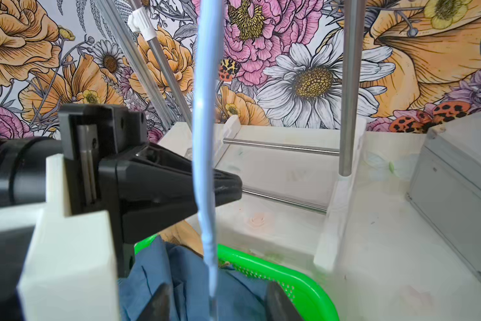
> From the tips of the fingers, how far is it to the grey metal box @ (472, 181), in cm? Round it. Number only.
39
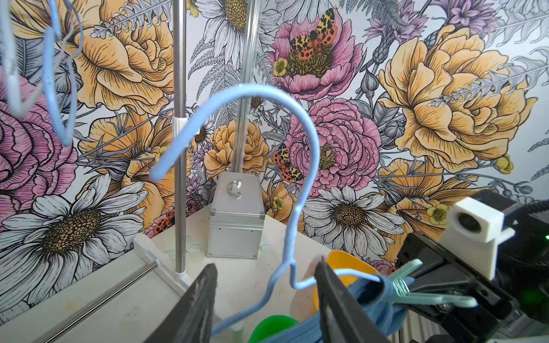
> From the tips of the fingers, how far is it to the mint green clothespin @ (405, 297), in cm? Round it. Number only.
16
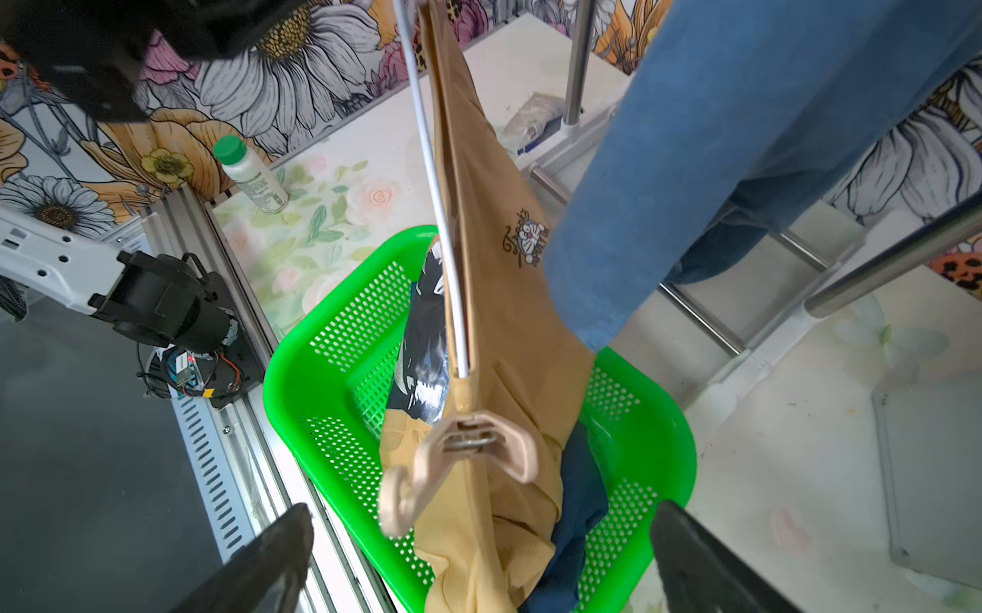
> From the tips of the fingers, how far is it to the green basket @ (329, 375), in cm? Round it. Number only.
36
